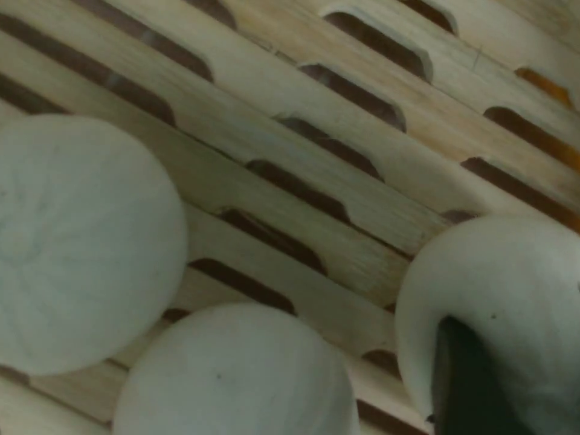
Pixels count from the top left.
Q1. What's the length of the vector from point (x=89, y=102) to point (x=34, y=265) (mm)?
A1. It's about 49mm.

Q2. At what distance from the camera does point (x=34, y=265) appear (mm)?
A2. I'd say 103mm.

Q3. From point (x=57, y=59), how far is point (x=420, y=136) (mm)?
A3. Roughly 93mm in a straight line.

Q4. Give me the range from the camera to point (x=49, y=232). (Unit: mm)
A4. That's 103mm.

Q5. Range to point (x=286, y=87) (mm)?
A5. That's 142mm.

Q6. Is the gap between the camera and point (x=261, y=187) smaller than 200mm? Yes or no?
A6. yes

Q7. Where along the depth axis is point (x=420, y=136), counting from the camera (mm)?
A7. About 144mm from the camera.

Q8. Say whether point (x=89, y=102) is located less than 230mm from the camera that shot this. Yes or no?
A8. yes

